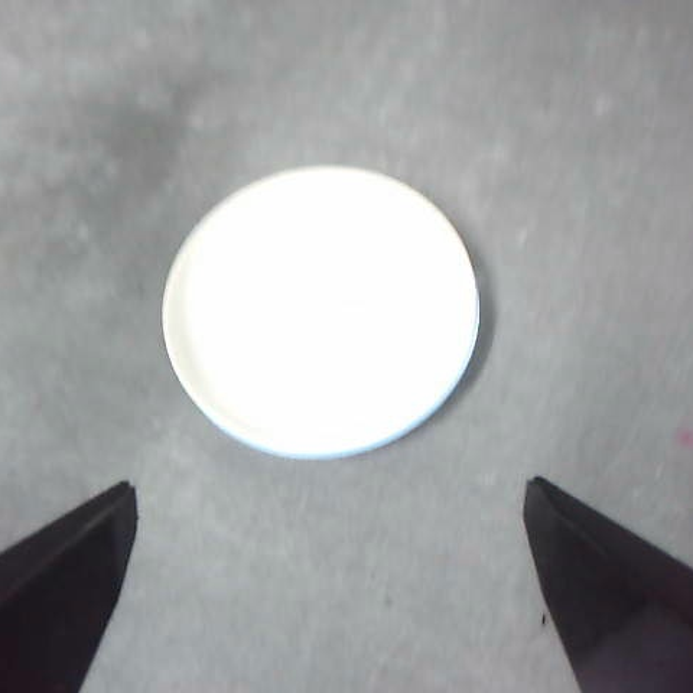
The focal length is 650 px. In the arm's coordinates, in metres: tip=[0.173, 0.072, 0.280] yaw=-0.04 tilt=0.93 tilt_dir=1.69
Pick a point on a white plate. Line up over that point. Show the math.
White plate: at (321, 303)
Going straight down, the gripper lands at: (433, 652)
Offset right in the image ≈ -0.059 m
Offset up in the image ≈ 0.217 m
Image right, in the arm's axes = (cos(yaw), sin(yaw)) = (cos(-0.04), sin(-0.04)) = (0.999, -0.040)
Image up, in the arm's axes = (-sin(yaw), cos(yaw)) = (0.040, 0.999)
Move = offset right × image right + offset up × image up = -0.059 × (0.999, -0.040) + 0.217 × (0.040, 0.999) = (-0.050, 0.219) m
New position = tip + move = (0.173, 0.072) + (-0.050, 0.219) = (0.123, 0.291) m
Distance to move = √((-0.050)² + 0.219²) = 0.225 m
Lined up already (within 0.02 m)? 0.225 ≥ 0.02, so no
